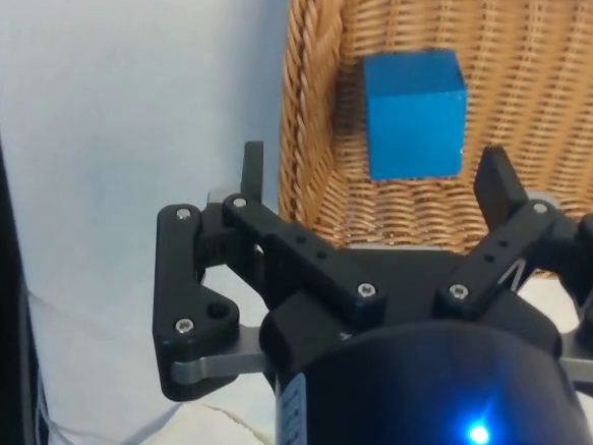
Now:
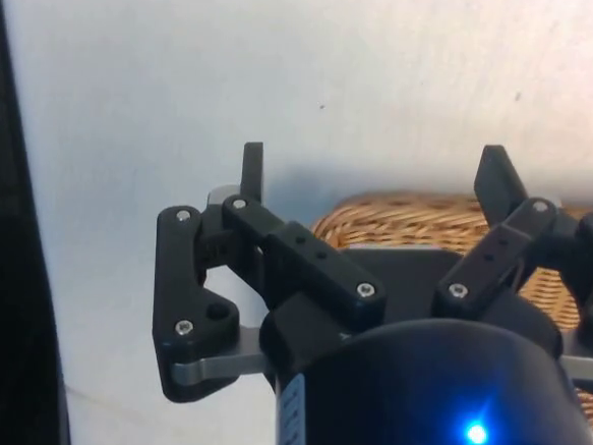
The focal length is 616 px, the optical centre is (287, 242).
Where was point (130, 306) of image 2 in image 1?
[91, 131]
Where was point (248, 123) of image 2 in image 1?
out of view
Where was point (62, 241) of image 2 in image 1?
[4, 32]
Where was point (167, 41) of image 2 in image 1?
out of view
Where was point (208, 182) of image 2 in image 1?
out of view
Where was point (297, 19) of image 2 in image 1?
out of view
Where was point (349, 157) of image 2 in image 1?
out of view
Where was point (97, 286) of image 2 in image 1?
[49, 102]
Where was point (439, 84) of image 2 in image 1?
out of view
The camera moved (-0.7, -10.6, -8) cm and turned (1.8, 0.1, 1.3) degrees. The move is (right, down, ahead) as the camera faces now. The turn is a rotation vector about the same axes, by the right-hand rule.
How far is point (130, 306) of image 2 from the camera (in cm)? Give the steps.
Match in image 1: (91, 131)
Lens distortion: small
Without the rotation = (91, 131) rotated by (-1.8, -0.1, -1.3) degrees = (89, 155)
Parallax in y = 155 - 306 = -151 px
Pixels from centre = 155 - 242 = -87 px
Depth = (focal length × move down - pixels from centre × move ahead) / parallax = (616 × (-10.6) - (-87) × (-8)) / (-151) = (-6529.6 - 696) / (-151) = -7225.6 / (-151) = 47.9 cm
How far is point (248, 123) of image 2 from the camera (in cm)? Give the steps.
Match in image 1: out of view, so can't triangulate
Depth ≈ 38.0 cm
